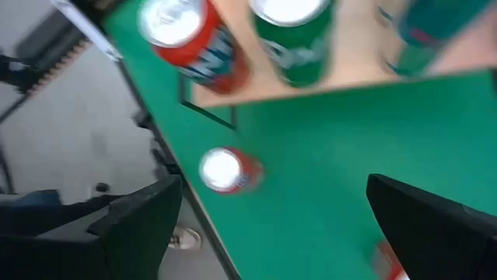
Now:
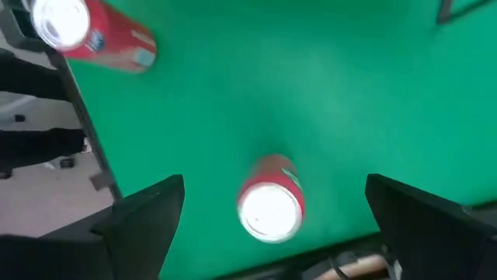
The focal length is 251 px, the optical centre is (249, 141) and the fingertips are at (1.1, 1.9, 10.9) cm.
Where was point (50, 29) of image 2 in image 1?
[210, 178]
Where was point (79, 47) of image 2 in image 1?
[235, 187]
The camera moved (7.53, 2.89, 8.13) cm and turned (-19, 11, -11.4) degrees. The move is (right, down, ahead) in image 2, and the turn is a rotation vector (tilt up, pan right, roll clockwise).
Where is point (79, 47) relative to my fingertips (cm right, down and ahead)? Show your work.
In image 1: (235, 187)
Lens distortion: small
Without the rotation = (235, 187) rotated by (19, -11, 11.4) degrees = (185, 95)
Shift in x = 185 − 79 = 106 px
Pixels from centre = 185 − 249 = -64 px
Depth = (focal length × move right − pixels from centre × move ahead) ÷ shift = (251 × 7.53 − (-64) × 8.13) ÷ 106 = (1890.03 − (-520.32)) ÷ 106 = 2410.35 ÷ 106 = 22.7 cm
Right of the camera ≈ -15.6 cm
Down from the camera ≈ -8.6 cm
Offset = (right, down, depth) − fingertips = (-15.6, -8.6, 22.7) − (1.1, 1.9, 10.9) = (-16.7, -10.5, 11.8) cm
Between the fingers? no
